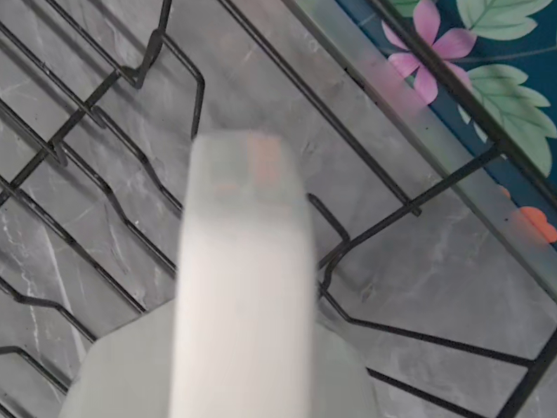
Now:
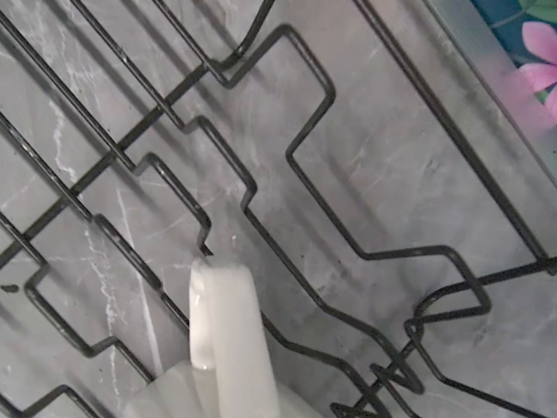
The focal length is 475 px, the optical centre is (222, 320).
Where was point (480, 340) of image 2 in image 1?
[367, 296]
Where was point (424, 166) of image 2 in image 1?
[310, 144]
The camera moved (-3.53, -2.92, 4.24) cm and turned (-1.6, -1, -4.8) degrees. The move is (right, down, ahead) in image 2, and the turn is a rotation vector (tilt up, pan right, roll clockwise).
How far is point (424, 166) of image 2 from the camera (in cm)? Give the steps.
Match in image 1: (310, 144)
Lens distortion: small, but non-square pixels can throw off triangulation
Depth: about 23.8 cm
